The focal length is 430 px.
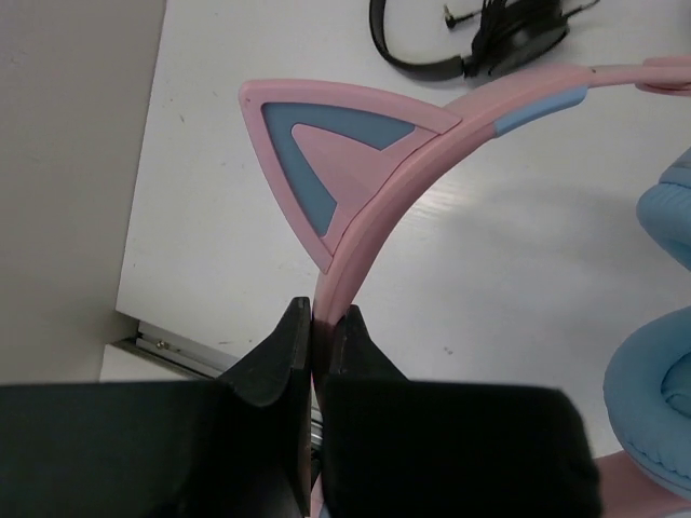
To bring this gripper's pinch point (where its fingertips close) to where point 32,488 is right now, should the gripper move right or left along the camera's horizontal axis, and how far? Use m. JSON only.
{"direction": "left", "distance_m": 0.016}

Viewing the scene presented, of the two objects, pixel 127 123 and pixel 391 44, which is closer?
pixel 391 44

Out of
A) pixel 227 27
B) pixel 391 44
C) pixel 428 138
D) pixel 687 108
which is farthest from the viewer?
pixel 227 27

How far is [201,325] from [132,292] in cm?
10.2

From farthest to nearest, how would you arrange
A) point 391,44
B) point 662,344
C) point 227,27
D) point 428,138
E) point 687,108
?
1. point 227,27
2. point 391,44
3. point 687,108
4. point 662,344
5. point 428,138

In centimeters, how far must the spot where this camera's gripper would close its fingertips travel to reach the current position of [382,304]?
26.8

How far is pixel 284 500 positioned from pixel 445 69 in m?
0.345

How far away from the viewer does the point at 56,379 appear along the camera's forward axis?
1.530 ft

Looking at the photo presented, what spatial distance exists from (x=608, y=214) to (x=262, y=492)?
37.5 centimetres

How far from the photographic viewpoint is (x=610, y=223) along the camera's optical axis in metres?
0.348

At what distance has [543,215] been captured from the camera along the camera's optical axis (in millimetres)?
363

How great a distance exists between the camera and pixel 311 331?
114 millimetres

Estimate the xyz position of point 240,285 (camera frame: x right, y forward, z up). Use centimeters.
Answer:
(-11.4, 45.9, -2.4)

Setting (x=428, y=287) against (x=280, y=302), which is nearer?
(x=428, y=287)

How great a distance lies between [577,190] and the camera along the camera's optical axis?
354 mm

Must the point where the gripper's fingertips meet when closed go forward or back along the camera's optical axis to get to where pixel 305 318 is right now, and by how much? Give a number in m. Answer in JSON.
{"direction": "back", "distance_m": 0.028}

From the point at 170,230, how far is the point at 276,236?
0.135 m

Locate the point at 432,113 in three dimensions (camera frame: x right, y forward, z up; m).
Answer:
(0.022, 0.107, 0.038)

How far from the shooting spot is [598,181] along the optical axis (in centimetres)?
34.9

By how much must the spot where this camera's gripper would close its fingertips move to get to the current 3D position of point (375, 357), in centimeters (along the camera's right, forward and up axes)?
(1.2, -5.7, -0.4)

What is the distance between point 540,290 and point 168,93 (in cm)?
43.5

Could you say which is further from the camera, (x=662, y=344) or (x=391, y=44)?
(x=391, y=44)

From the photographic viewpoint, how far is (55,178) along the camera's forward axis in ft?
1.326

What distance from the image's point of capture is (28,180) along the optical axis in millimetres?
382

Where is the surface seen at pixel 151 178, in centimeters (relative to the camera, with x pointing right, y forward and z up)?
(-22.2, 48.3, 9.7)

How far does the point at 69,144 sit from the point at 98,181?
0.166ft

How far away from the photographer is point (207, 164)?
459 millimetres
